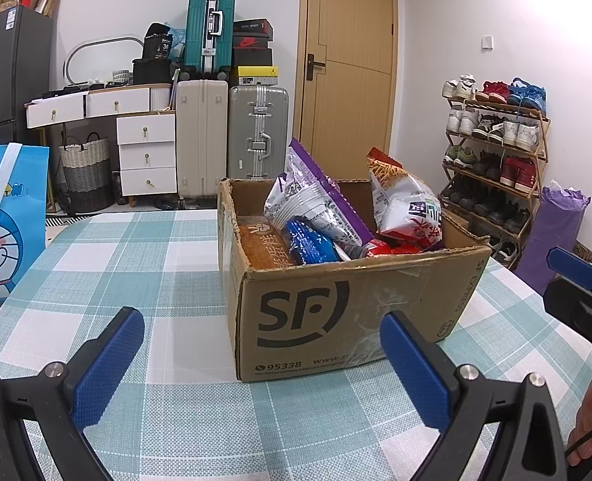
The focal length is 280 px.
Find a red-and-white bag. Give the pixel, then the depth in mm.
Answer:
[407, 211], 223 mm

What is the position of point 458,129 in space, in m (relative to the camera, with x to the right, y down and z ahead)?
(1.035, -0.661, 1.453)

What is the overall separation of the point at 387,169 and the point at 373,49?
8.326ft

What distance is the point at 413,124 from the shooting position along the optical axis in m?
2.272

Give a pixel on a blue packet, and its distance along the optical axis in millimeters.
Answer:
[310, 245], 185 millimeters

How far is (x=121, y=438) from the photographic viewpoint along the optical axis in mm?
123

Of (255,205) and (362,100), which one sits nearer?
(255,205)

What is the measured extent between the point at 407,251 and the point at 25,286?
0.408 meters

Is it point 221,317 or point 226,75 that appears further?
point 226,75

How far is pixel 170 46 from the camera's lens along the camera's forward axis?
1.268 meters

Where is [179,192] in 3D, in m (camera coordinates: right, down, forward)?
(-0.713, -0.296, 1.616)

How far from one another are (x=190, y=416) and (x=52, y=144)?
2.083m

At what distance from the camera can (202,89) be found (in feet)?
4.510

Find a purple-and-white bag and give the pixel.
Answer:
(315, 202)

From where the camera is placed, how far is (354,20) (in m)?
1.890

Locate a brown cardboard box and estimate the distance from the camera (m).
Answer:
(353,308), 0.170 m

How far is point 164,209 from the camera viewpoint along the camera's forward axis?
1.621m

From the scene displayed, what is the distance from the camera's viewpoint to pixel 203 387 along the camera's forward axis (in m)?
0.178

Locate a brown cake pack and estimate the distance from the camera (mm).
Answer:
[264, 245], 210 mm

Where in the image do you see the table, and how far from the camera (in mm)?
(131,262), 305 mm

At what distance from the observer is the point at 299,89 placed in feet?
6.719

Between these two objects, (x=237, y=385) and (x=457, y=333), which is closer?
(x=237, y=385)

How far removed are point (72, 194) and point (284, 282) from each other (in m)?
1.856
